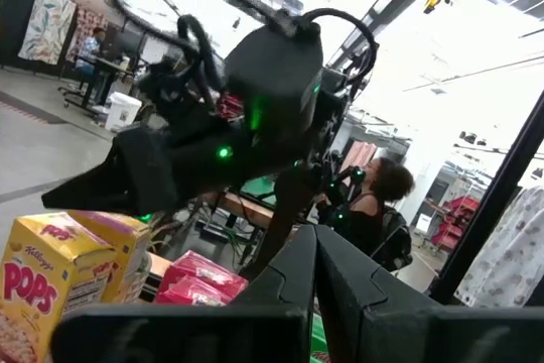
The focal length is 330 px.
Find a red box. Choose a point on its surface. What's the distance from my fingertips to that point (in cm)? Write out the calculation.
Where the fingertips would meet: pixel (317, 241), depth: about 11.0 cm
Red box: pixel (191, 265), depth: about 31.3 cm
Ahead = object depth - fingertip depth = 31.3 - 11.0 = 20.3 cm
Right of the fingertips: about -10.2 cm
Down from the fingertips: about 5.9 cm
Distance = sqrt(ahead^2 + right^2 + down^2) = sqrt(20.3^2 + (-10.2)^2 + 5.9^2) = 23.5 cm
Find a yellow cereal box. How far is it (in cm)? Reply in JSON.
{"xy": [57, 257], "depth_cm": 25.8}
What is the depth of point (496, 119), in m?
4.18
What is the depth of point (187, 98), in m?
0.26
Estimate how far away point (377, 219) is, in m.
2.07
